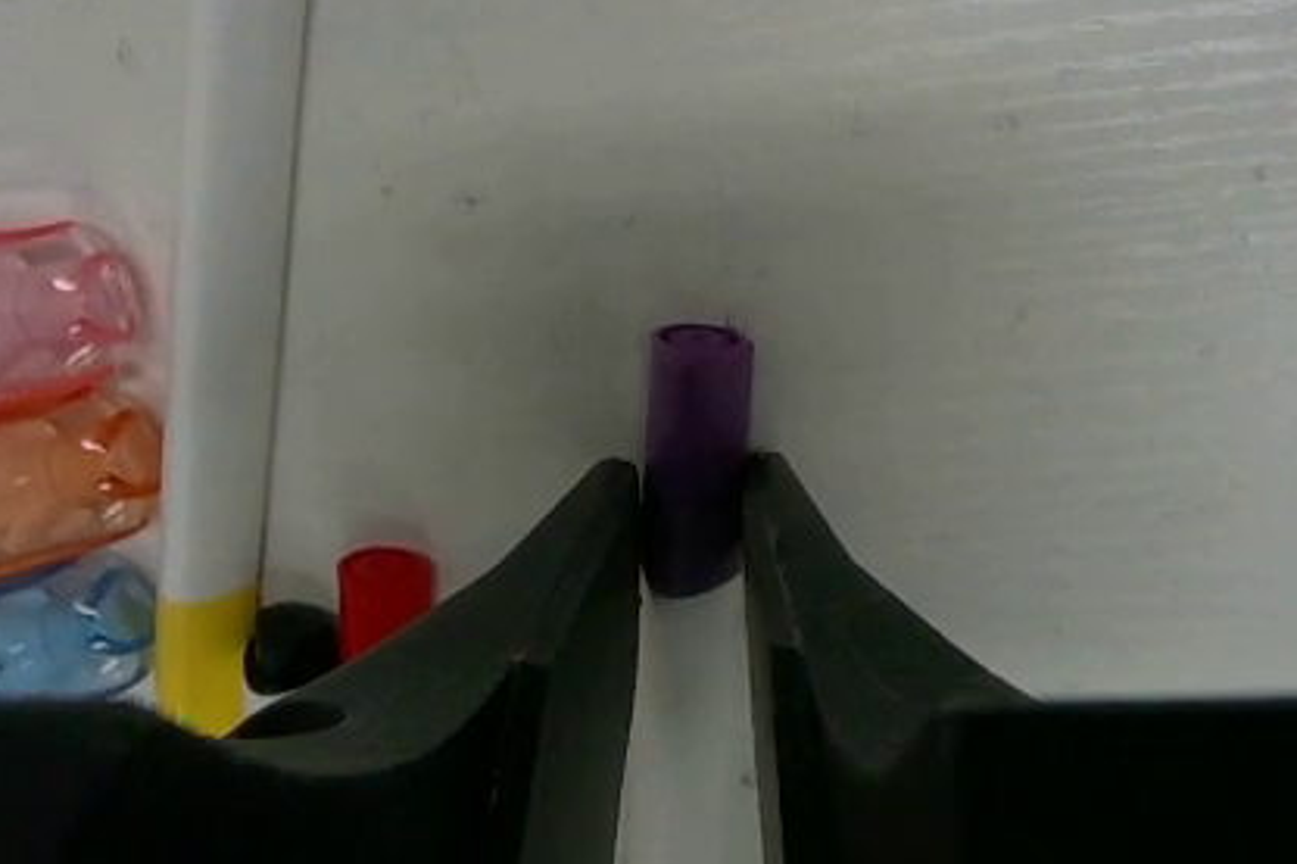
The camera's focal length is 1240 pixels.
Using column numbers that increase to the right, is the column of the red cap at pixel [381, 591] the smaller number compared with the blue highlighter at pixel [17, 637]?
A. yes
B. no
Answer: B.
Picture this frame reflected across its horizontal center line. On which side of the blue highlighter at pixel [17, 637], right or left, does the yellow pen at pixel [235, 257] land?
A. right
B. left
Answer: A.
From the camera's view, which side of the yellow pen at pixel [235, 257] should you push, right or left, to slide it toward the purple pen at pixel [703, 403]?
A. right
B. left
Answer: B.
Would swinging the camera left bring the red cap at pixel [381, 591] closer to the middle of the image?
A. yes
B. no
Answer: A.
